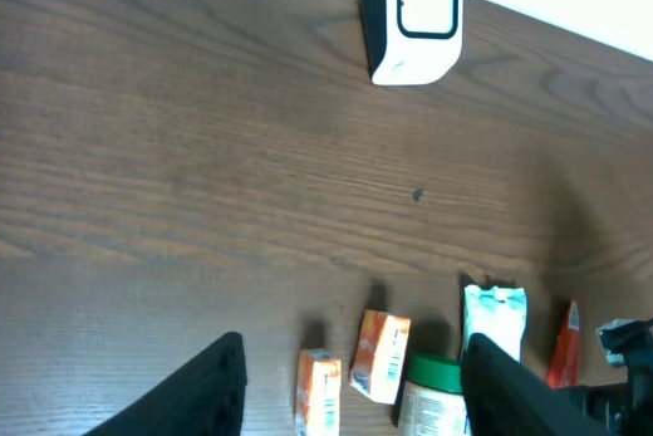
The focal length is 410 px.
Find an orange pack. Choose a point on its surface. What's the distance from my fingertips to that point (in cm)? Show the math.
Where the fingertips would meet: pixel (346, 354), depth ≈ 9.5 cm
Orange pack: pixel (386, 328), depth ≈ 36.2 cm
Ahead = object depth - fingertip depth = 36.2 - 9.5 = 26.7 cm
Right of the fingertips ≈ 3.2 cm
Down from the fingertips ≈ 7.1 cm
Distance = sqrt(ahead^2 + right^2 + down^2) = sqrt(26.7^2 + 3.2^2 + 7.1^2) = 27.8 cm
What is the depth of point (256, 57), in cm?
39.7
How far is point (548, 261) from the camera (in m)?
0.515
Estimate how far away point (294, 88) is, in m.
0.409
